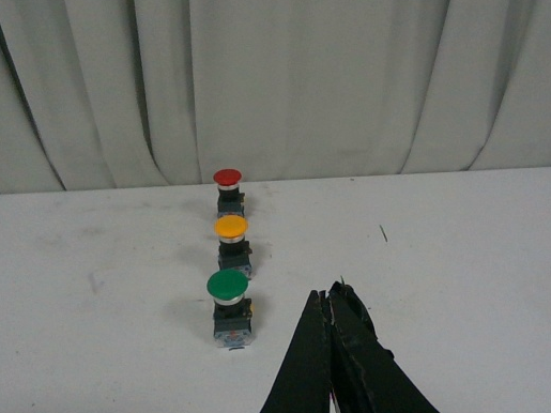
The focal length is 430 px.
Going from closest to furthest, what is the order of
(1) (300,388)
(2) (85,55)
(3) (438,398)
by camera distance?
(1) (300,388) < (3) (438,398) < (2) (85,55)

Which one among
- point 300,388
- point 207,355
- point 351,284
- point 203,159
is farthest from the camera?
point 203,159

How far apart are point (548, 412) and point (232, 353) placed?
0.280m

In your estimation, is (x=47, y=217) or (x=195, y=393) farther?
(x=47, y=217)

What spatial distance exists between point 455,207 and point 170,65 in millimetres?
454

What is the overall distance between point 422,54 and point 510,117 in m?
0.179

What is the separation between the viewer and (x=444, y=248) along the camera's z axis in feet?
1.798

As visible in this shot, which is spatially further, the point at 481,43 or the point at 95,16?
the point at 481,43

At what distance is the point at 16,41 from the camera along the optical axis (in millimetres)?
542

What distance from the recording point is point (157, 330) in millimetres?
445

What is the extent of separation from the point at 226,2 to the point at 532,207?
518 mm

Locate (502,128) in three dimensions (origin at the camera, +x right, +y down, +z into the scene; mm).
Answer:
(350, -120, 655)

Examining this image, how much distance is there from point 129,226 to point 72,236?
0.079 metres

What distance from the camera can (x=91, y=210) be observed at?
65.1 cm

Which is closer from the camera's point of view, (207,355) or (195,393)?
(195,393)

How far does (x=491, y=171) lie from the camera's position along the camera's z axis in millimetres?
718

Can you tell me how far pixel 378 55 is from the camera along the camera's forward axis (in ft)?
1.908

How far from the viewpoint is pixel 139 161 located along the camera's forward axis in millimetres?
664

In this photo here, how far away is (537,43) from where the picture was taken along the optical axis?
56.8 cm

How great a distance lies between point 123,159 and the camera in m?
0.662

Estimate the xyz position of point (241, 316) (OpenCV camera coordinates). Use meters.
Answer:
(-0.032, 0.103, 0.401)

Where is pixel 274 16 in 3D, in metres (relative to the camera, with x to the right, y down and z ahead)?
(-0.002, -0.246, 0.547)

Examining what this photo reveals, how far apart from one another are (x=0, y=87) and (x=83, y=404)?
1.482 ft
